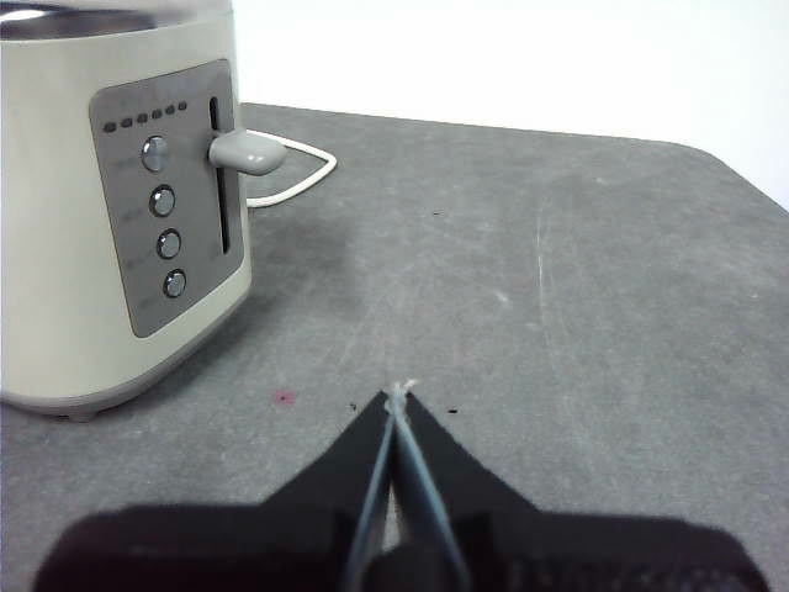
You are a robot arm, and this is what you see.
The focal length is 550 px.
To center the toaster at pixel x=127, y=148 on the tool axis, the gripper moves 106 millimetres left and 47 millimetres up.
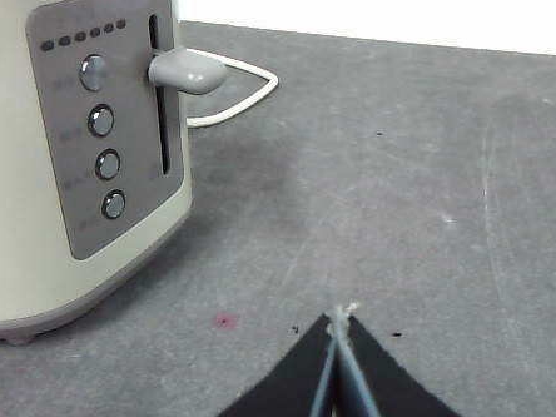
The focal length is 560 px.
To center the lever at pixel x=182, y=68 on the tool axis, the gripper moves 72 millimetres left and 43 millimetres up.
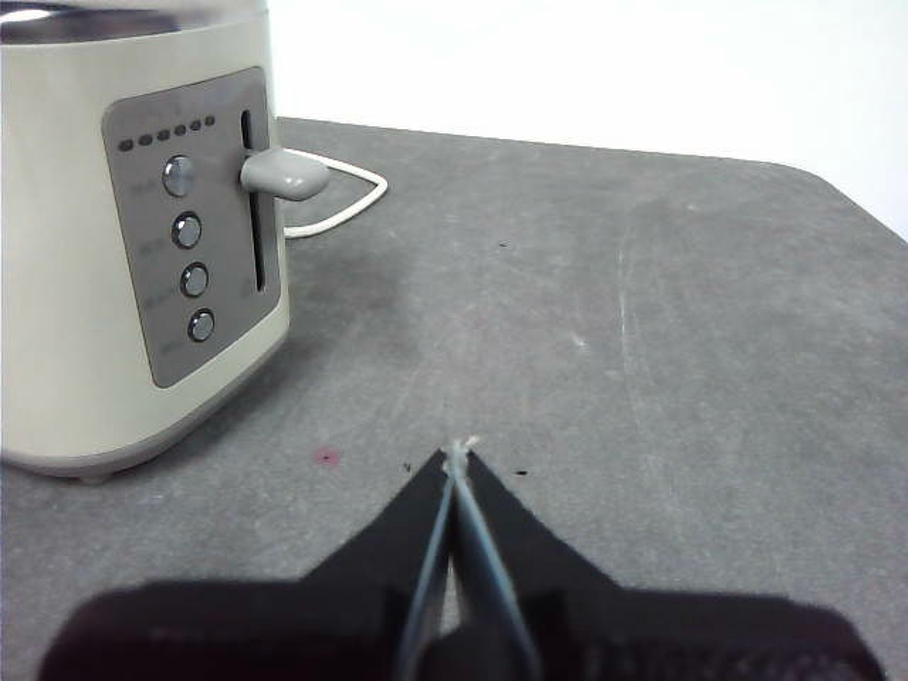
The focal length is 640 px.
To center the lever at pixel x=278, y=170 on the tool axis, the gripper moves 72 millimetres left and 43 millimetres up.
